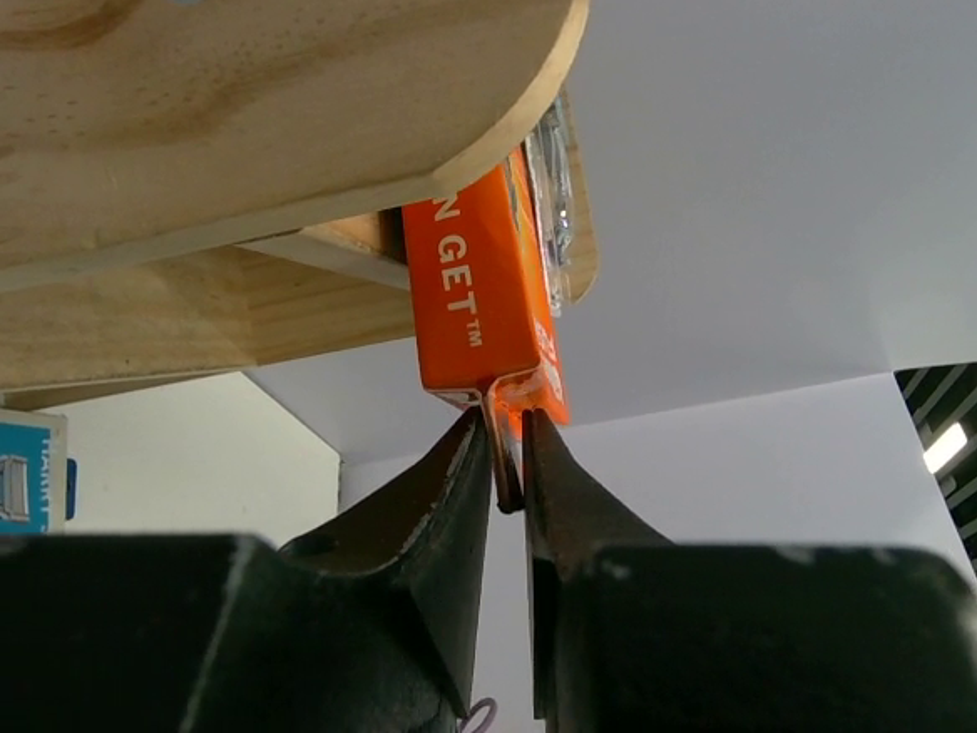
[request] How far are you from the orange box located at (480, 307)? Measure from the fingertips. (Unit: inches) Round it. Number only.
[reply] 1
